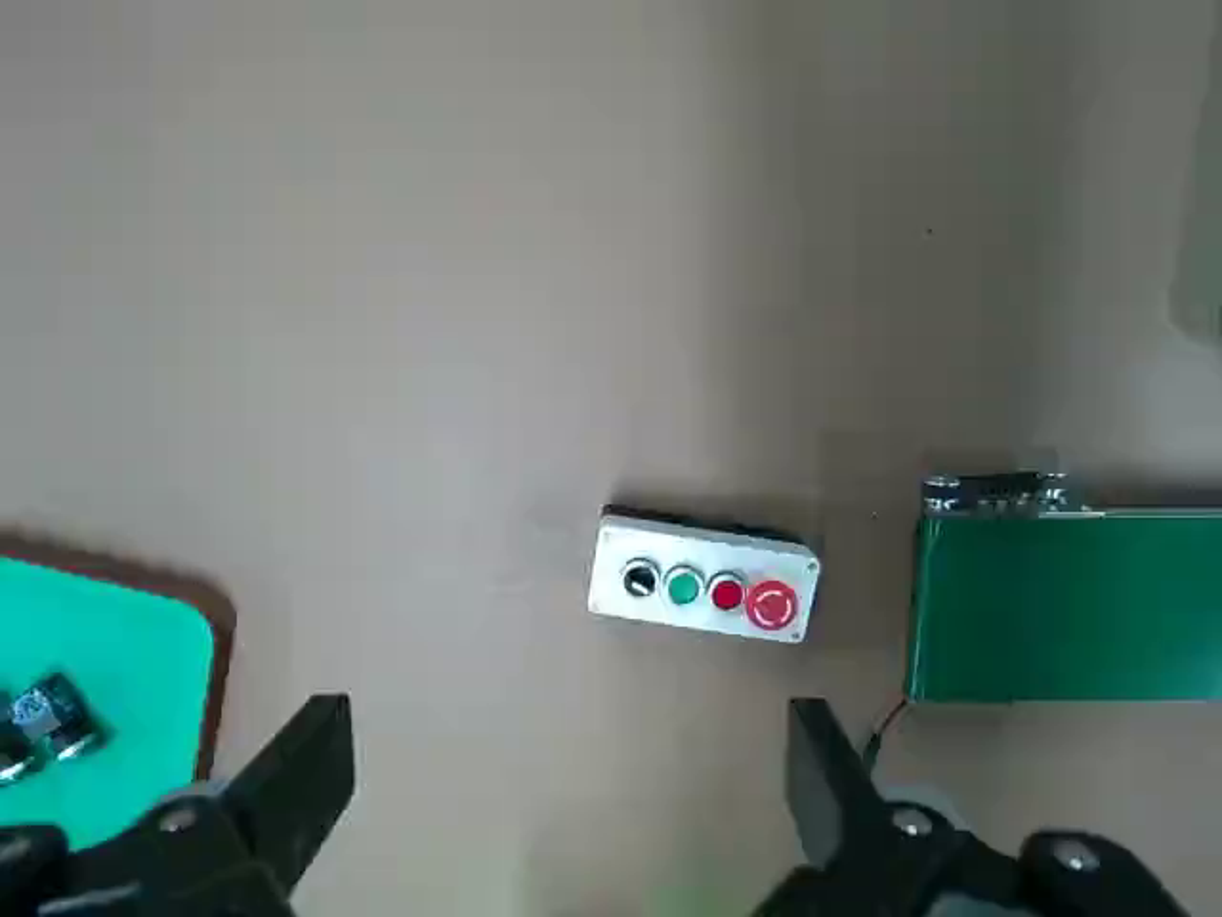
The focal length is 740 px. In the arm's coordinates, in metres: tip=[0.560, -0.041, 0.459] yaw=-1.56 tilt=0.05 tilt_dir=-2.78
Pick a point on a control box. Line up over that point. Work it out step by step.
Control box: pixel (663, 572)
Going straight down, the gripper lands at: (604, 434)
Offset right in the image ≈ 0.045 m
Offset up in the image ≈ -0.096 m
Image right, in the arm's axes = (cos(yaw), sin(yaw)) = (cos(-1.56), sin(-1.56)) = (0.011, -1.000)
Image up, in the arm's axes = (-sin(yaw), cos(yaw)) = (1.000, 0.011)
Move = offset right × image right + offset up × image up = 0.045 × (0.011, -1.000) + (-0.096) × (1.000, 0.011) = (-0.096, -0.046) m
Target = tip + move = (0.560, -0.041) + (-0.096, -0.046) = (0.464, -0.087) m
Distance to move = √((-0.096)² + (-0.046)²) = 0.106 m
Lined up to begin with (within 0.02 m)? 0.106 ≥ 0.02, so no
